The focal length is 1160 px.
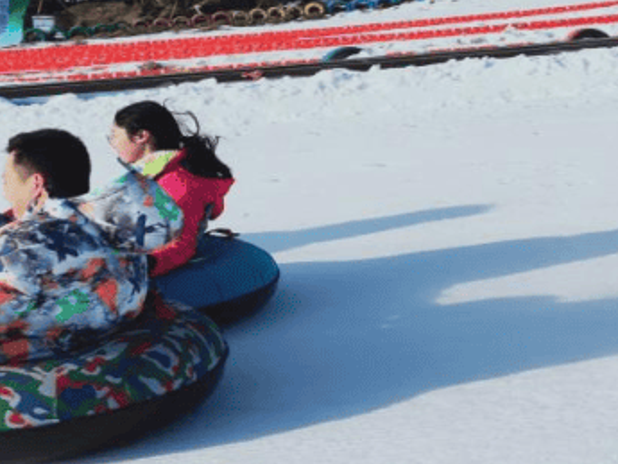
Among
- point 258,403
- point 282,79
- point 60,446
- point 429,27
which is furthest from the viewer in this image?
point 429,27

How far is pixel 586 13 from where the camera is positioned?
81.0 ft

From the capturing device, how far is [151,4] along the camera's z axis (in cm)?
3232

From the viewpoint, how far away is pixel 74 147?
415 centimetres

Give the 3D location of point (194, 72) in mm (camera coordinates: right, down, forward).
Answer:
(-1451, -2008, 14413)

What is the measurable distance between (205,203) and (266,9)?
26588mm

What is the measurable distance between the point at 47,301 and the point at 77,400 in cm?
34

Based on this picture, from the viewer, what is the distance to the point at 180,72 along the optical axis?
14.9m

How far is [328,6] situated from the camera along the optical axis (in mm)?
31848

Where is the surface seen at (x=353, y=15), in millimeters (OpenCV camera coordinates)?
(1123, -5595, 29849)

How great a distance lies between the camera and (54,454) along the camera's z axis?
3.78 meters

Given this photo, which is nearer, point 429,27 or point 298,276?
point 298,276

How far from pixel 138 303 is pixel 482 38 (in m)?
16.6

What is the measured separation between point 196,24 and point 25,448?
26.7 meters

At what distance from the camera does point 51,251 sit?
3.75 m

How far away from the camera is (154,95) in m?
13.2

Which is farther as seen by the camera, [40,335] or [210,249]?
[210,249]

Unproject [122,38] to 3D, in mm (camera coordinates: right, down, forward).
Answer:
(-4498, -4665, 27403)

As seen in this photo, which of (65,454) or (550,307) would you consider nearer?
(65,454)

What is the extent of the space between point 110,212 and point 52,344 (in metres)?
0.54

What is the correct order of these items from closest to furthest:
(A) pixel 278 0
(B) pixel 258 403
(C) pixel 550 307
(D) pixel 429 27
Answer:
(B) pixel 258 403 → (C) pixel 550 307 → (D) pixel 429 27 → (A) pixel 278 0

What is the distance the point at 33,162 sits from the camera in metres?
4.05

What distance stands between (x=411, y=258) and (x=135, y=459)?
10.1 feet
